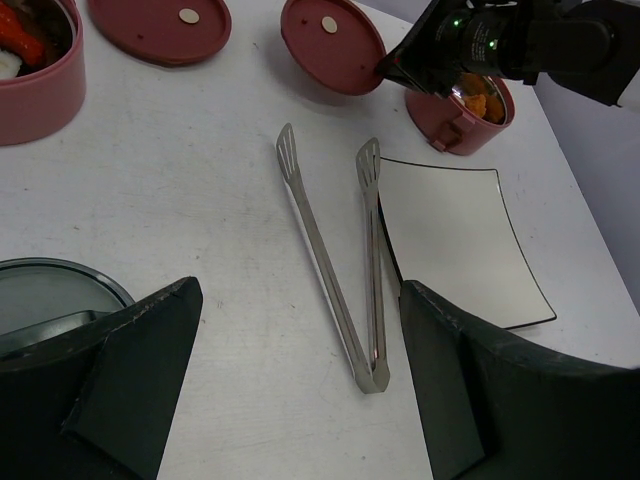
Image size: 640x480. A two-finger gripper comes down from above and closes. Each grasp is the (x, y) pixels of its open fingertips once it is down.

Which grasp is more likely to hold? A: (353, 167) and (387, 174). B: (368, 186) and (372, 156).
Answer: A

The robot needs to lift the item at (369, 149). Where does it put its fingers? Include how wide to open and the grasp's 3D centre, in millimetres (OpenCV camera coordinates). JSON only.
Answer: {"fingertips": [[360, 163], [381, 176]], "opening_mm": 29, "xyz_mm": [66, -84, 446]}

